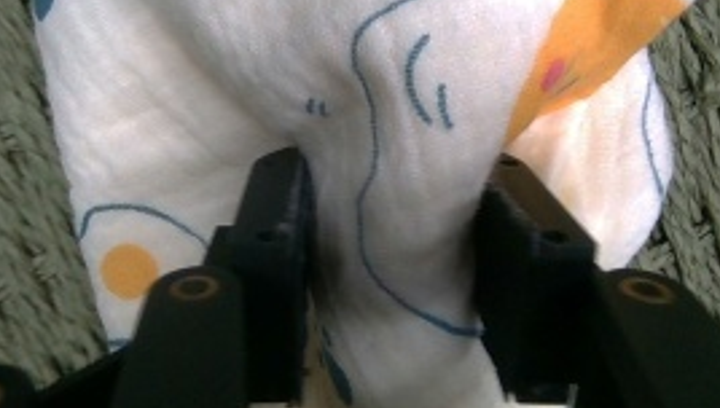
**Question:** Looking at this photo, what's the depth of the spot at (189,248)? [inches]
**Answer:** 3.8 inches

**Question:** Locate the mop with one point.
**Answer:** not in this picture

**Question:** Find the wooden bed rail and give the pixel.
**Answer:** not visible

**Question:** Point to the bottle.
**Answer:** not in the image

